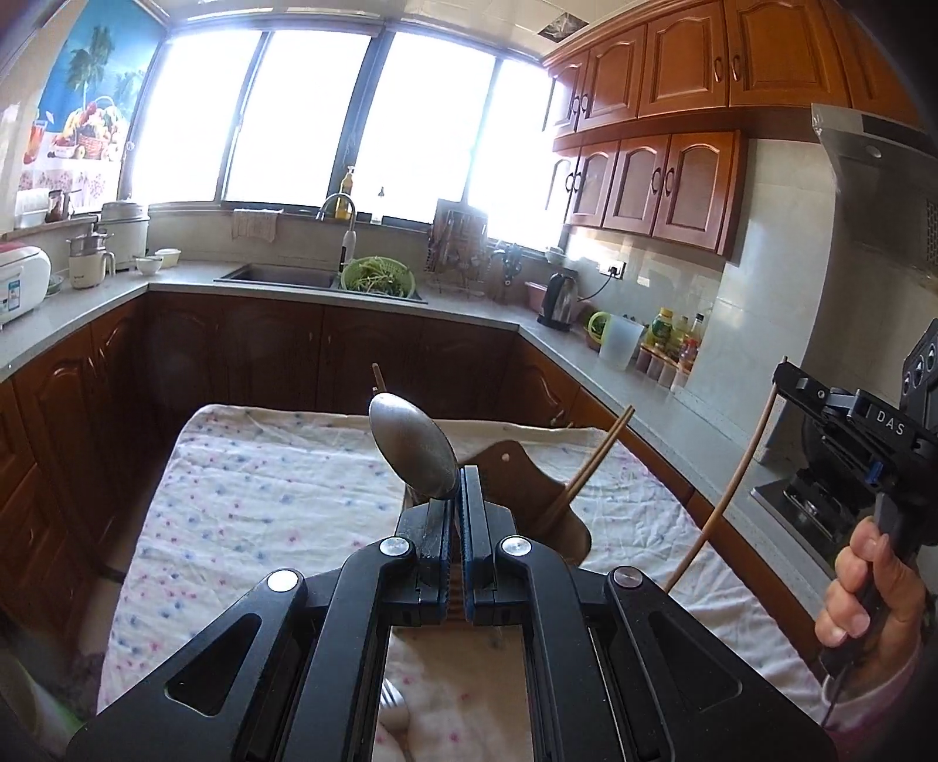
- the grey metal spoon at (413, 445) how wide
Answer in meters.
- Around 0.019m across.
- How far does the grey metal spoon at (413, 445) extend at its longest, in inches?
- Somewhere around 1.5in.
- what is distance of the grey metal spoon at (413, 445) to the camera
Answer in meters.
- About 0.100m from the camera.
